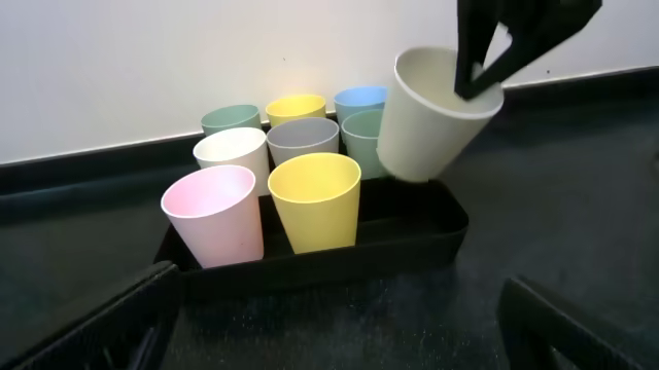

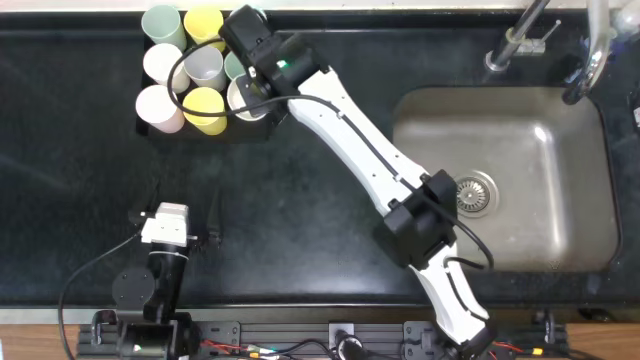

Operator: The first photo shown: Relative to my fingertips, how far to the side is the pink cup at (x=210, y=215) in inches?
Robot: left by 3.5
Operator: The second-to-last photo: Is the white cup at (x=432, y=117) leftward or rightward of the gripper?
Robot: right
